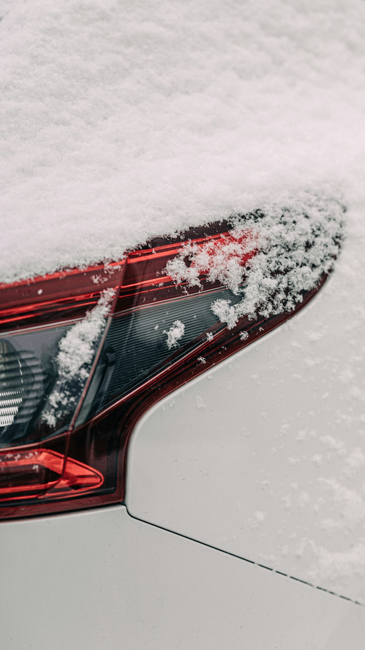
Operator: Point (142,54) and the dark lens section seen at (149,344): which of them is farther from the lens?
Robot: point (142,54)
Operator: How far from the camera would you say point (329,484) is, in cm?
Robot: 42.5 cm
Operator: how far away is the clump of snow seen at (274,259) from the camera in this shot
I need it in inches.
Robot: 16.5 in
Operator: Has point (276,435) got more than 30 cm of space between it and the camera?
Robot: yes
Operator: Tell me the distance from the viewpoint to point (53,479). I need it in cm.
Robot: 37.2 cm
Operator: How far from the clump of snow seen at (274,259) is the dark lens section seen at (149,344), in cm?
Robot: 15.3 cm
